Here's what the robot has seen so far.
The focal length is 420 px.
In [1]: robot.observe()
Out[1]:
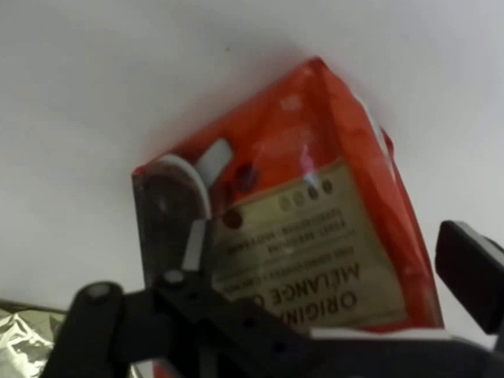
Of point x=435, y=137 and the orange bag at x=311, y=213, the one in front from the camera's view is the orange bag at x=311, y=213.
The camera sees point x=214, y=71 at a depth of 17.2 cm.
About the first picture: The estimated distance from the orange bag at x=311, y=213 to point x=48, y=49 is 11.8 cm.
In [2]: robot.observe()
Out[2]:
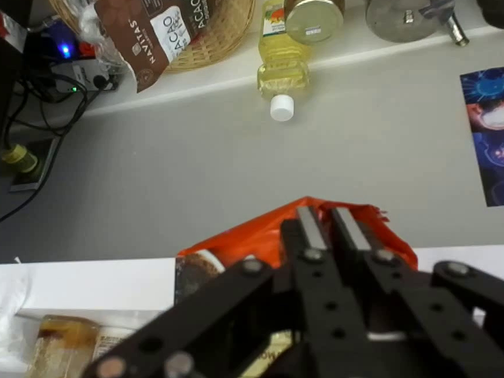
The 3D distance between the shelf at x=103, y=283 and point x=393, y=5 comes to 42.6 cm.
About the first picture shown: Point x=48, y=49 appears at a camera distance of 16.2 cm.
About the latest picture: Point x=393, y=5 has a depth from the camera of 48.8 cm.
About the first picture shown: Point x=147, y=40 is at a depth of 16.0 cm.
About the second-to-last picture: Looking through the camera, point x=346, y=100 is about 16.2 cm away.
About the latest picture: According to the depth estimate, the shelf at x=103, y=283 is 32.1 cm from the camera.
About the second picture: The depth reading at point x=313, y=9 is 52.2 cm.
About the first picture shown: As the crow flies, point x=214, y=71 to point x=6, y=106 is 9.3 cm.
